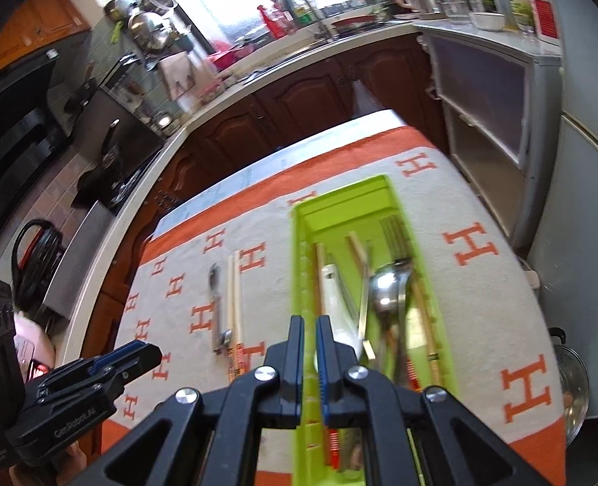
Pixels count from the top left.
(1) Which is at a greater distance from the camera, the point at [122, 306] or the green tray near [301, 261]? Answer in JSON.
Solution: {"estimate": "point at [122, 306]"}
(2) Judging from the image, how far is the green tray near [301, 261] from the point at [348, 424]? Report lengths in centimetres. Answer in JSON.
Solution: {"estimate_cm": 19.8}
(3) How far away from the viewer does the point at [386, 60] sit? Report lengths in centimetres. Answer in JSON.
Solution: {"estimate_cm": 78.4}
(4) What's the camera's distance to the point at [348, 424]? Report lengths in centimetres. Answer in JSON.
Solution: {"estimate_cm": 6.4}
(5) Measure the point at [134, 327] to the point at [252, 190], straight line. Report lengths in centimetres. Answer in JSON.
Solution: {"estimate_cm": 36.5}
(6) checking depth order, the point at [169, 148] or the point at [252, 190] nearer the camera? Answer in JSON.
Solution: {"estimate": "point at [252, 190]"}
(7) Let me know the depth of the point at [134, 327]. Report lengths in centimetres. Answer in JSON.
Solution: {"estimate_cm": 41.2}
